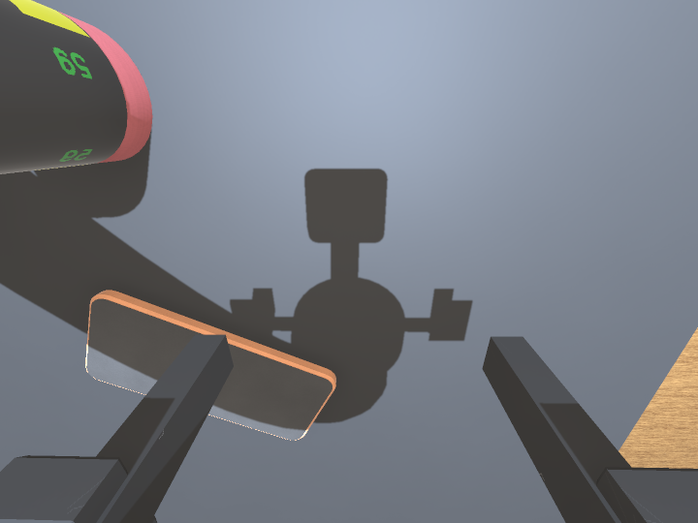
Euclidean the phone at column 251, row 388–the spot at pixel column 597, row 164 ... 23.3 cm.
depth gap the phone at column 251, row 388 vs the spot at pixel column 292, row 14 ... 7.9 cm.
the spot at pixel column 609, row 280 distance to camera ... 15.2 cm.
straight-line distance the spot at pixel column 147, row 275 to the spot at pixel column 420, row 466 ... 25.6 cm.
farther from viewpoint the spot at pixel column 597, row 164 vs the spot at pixel column 22, row 421 ... The spot at pixel column 22, row 421.
